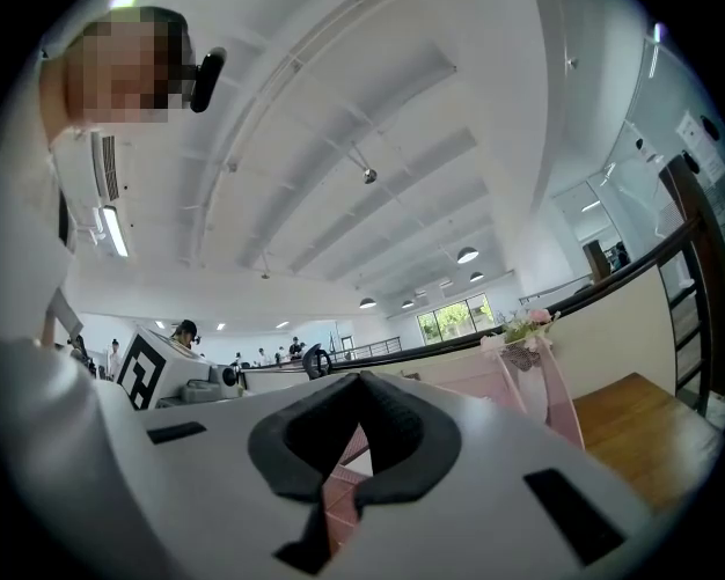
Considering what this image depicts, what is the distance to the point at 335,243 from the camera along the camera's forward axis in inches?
162.76

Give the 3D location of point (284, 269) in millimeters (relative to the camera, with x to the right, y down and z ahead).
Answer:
(-2201, -582, 4656)

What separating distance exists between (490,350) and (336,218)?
11.897 ft

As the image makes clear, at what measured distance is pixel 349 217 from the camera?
3588mm

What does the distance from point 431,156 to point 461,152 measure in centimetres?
57.3

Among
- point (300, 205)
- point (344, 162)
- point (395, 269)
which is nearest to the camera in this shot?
point (344, 162)

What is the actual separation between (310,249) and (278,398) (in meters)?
4.504

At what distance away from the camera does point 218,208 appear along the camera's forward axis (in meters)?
2.133

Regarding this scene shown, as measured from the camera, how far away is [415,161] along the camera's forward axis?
253.0cm

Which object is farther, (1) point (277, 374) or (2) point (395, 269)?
(2) point (395, 269)

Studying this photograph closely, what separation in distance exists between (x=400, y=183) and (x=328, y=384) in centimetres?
359.6

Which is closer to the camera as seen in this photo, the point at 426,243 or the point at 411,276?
the point at 426,243

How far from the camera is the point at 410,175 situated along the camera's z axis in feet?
9.197

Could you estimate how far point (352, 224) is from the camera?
3.608 m

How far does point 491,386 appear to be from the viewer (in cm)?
28.7

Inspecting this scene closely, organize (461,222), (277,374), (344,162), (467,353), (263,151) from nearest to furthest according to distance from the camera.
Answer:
(467,353)
(277,374)
(263,151)
(344,162)
(461,222)

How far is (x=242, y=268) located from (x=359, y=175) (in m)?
3.592

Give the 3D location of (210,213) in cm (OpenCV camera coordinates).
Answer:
(-231.0, -114.8, 201.3)

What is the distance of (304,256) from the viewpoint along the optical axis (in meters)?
4.429

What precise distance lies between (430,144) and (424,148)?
0.122 metres

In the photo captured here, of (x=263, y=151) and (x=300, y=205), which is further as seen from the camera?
(x=300, y=205)

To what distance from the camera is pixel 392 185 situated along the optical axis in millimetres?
2969

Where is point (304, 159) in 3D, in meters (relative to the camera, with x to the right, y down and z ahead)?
(-0.838, -1.872, 2.075)
